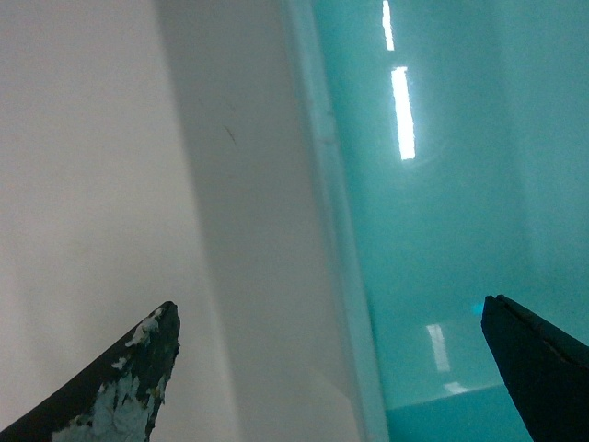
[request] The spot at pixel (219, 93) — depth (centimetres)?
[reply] around 17 cm
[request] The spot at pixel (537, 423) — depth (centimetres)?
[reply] around 8 cm
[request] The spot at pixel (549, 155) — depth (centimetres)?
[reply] around 18 cm
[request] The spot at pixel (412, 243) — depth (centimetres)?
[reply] around 18 cm
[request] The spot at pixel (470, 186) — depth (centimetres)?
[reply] around 18 cm
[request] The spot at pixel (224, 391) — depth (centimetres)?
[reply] around 18 cm
